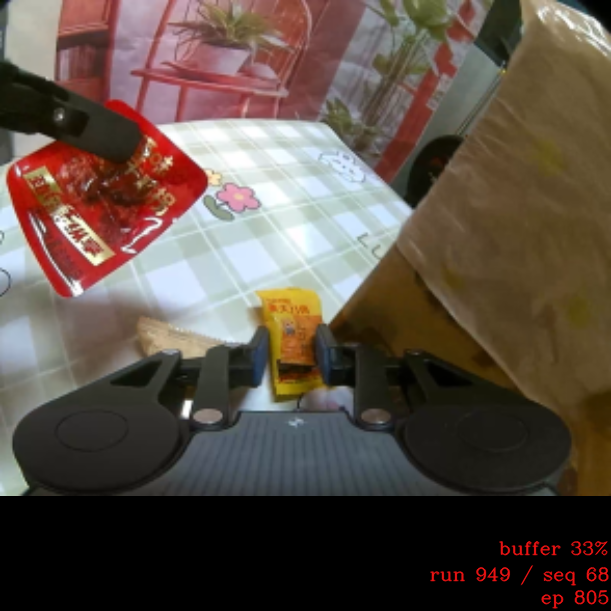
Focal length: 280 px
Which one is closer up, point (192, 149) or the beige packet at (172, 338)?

beige packet at (172, 338)

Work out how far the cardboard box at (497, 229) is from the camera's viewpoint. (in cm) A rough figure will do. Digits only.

8

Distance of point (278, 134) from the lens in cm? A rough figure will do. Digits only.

39

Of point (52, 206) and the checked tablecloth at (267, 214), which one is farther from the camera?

checked tablecloth at (267, 214)

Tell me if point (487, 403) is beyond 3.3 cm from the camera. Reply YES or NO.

YES

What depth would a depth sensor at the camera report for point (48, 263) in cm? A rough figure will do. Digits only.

8

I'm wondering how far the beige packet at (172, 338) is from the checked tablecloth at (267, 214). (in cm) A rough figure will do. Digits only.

15

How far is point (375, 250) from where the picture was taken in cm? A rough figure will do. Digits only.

28

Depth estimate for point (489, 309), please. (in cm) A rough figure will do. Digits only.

9

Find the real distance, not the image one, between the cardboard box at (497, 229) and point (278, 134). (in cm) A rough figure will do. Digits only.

37

